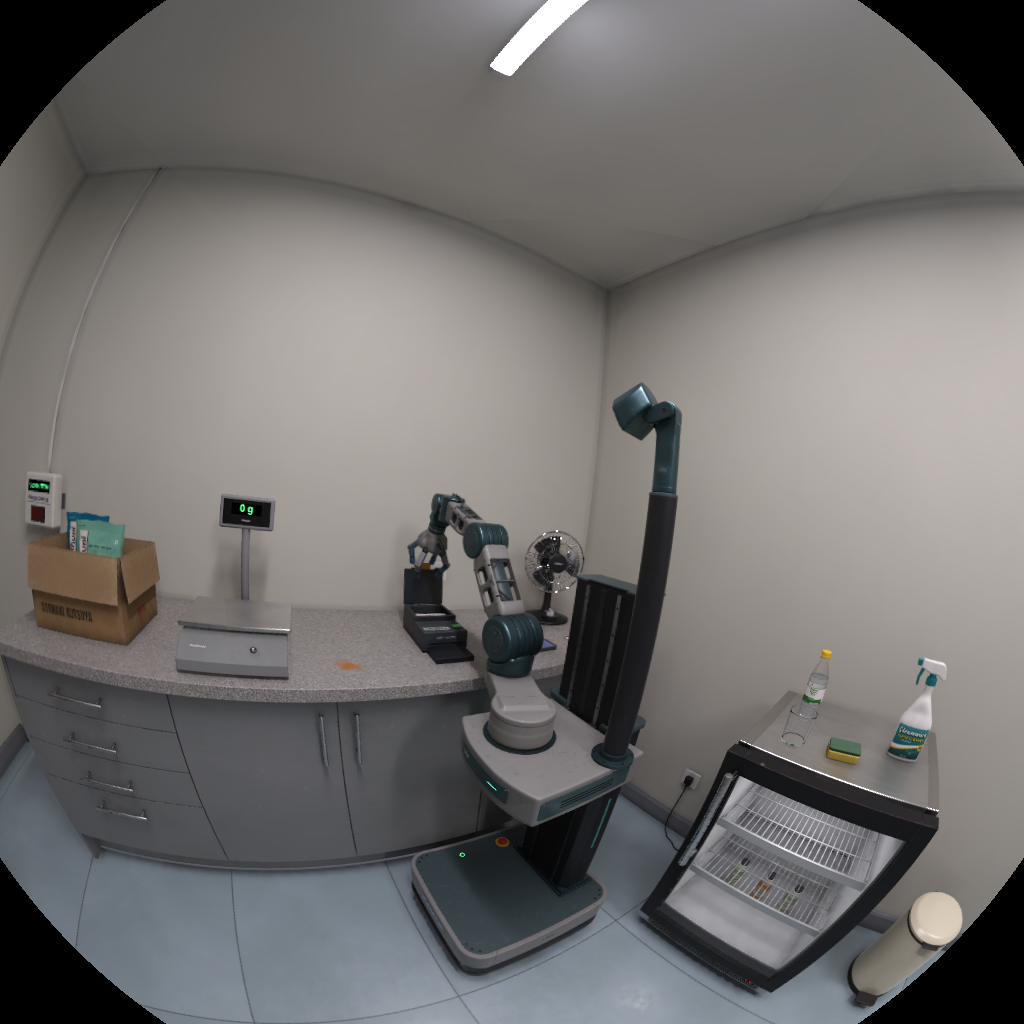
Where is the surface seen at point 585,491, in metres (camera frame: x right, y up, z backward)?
(0.386, 0.108, -1.931)

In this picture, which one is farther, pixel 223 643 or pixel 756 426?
pixel 756 426

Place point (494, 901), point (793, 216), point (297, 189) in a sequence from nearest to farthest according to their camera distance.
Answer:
point (494, 901)
point (793, 216)
point (297, 189)

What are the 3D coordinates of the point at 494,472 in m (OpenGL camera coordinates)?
(-0.077, 0.175, -1.640)

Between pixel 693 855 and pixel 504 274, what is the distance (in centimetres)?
238.0

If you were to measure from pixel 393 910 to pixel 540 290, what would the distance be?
107.80 inches

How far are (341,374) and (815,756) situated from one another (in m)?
1.92

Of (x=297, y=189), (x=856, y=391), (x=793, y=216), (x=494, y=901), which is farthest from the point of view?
(x=297, y=189)

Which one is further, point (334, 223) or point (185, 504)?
point (334, 223)

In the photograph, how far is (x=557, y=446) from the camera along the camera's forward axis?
181.2 cm

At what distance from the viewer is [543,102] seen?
0.69m

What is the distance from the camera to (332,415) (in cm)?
125.6

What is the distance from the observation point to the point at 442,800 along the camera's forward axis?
963 mm

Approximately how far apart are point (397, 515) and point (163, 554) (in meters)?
0.97

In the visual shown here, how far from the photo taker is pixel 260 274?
1014mm

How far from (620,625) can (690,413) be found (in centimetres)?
112.7

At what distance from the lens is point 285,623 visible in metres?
0.83

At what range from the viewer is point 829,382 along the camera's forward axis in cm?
91.7

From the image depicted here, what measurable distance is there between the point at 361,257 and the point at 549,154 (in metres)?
0.87

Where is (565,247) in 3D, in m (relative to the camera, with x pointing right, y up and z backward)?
(0.276, 1.362, -1.571)

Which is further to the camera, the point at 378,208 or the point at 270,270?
the point at 378,208

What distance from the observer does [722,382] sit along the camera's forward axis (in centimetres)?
131.6

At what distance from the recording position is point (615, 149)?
870 millimetres
